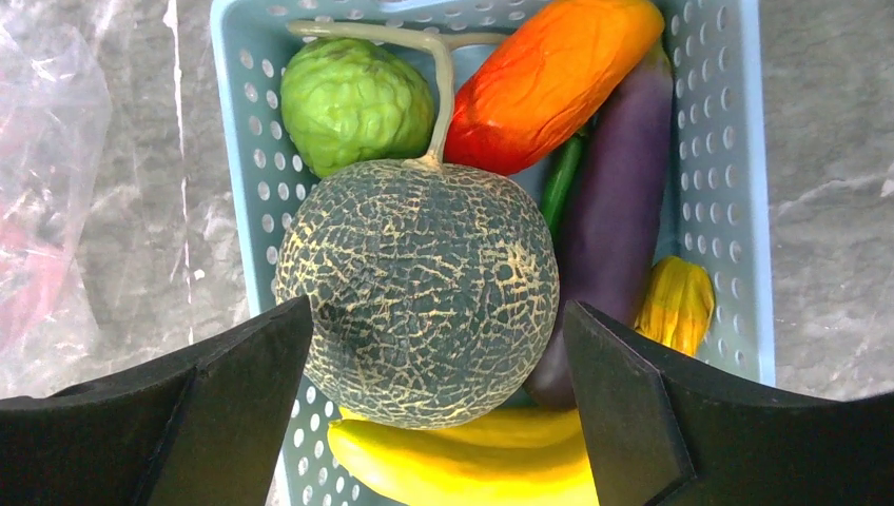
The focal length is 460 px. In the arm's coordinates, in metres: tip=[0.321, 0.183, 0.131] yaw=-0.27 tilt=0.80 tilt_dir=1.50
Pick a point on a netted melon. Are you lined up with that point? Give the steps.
Netted melon: pixel (418, 257)
Spot straight below the gripper: (437, 308)
Gap right in the image ≈ -0.007 m
Gap up in the image ≈ 0.017 m
Image right, in the arm's axes = (cos(yaw), sin(yaw)) = (cos(-0.27), sin(-0.27)) = (0.964, -0.267)
Image up, in the arm's axes = (-sin(yaw), cos(yaw)) = (0.267, 0.964)
Move = gap right × image right + gap up × image up = -0.007 × (0.964, -0.267) + 0.017 × (0.267, 0.964) = (-0.002, 0.018) m
Goal = tip + move = (0.321, 0.183) + (-0.002, 0.018) = (0.319, 0.201) m
Length of the move = √((-0.002)² + 0.018²) = 0.018 m
Lined up (within 0.02 m)? 0.018 < 0.02, so yes
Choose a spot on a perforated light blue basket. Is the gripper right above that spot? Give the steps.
Perforated light blue basket: pixel (715, 227)
Spot straight below the gripper: (437, 308)
Gap right in the image ≈ 0.101 m
Gap up in the image ≈ 0.024 m
Image right, in the arm's axes = (cos(yaw), sin(yaw)) = (cos(-0.27), sin(-0.27)) = (0.964, -0.267)
Image up, in the arm's axes = (-sin(yaw), cos(yaw)) = (0.267, 0.964)
Move = gap right × image right + gap up × image up = 0.101 × (0.964, -0.267) + 0.024 × (0.267, 0.964) = (0.104, -0.004) m
Goal = tip + move = (0.321, 0.183) + (0.104, -0.004) = (0.425, 0.179) m
Length of the move = √(0.104² + (-0.004)²) = 0.104 m
Lined up (within 0.02 m)? 0.104 ≥ 0.02, so no
